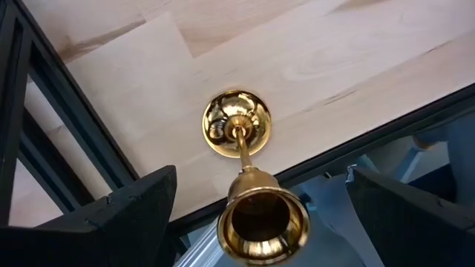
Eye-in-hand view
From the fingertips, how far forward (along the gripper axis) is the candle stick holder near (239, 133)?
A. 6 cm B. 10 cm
B
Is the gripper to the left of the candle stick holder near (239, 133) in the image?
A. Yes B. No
B
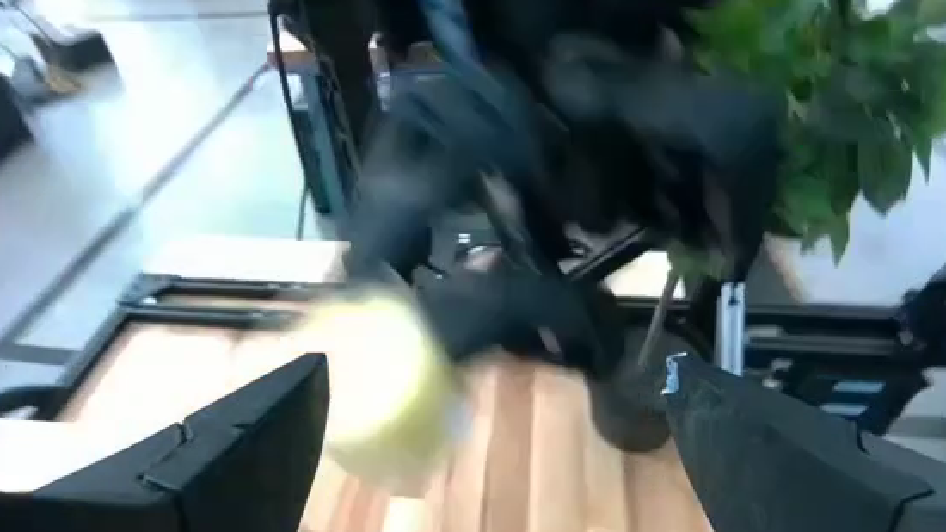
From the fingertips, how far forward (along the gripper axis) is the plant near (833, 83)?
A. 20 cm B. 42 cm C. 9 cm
A
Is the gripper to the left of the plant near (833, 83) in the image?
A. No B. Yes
B
